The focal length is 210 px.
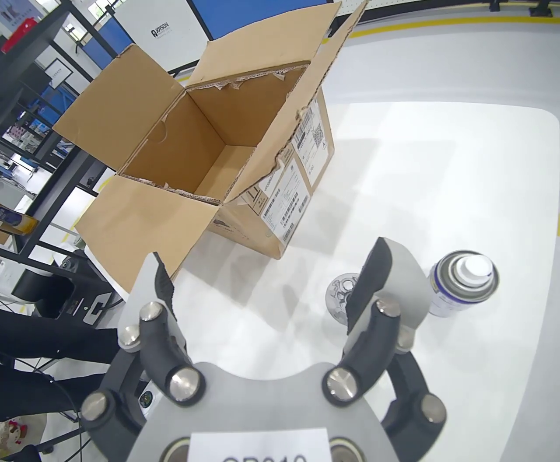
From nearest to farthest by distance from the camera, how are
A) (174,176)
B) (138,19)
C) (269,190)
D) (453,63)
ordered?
1. (269,190)
2. (174,176)
3. (453,63)
4. (138,19)

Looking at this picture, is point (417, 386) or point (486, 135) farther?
point (486, 135)

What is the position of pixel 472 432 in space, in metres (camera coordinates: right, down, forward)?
(0.194, 0.187, 0.181)

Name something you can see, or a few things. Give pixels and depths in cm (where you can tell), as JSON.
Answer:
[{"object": "box", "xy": [210, 144], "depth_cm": 51.2}, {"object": "spray can", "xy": [464, 282], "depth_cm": 15.6}, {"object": "clear plastic cap", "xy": [338, 292]}]

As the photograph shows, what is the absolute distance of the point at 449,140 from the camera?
0.31 metres

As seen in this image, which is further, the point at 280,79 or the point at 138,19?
the point at 138,19

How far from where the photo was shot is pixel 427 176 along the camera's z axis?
298 mm

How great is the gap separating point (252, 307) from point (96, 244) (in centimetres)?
24.2

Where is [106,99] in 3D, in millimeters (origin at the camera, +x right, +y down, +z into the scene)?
(-304, -255, 369)

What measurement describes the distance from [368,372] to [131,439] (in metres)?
0.07

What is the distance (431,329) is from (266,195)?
24.0 centimetres

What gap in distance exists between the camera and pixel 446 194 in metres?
0.28

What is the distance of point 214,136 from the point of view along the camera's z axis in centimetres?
51.4

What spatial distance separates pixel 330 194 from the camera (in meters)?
0.36

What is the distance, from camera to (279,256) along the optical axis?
34.7 cm

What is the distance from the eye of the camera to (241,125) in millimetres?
446

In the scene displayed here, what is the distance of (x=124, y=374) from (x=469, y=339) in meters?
0.30

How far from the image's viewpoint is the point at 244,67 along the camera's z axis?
1.129ft
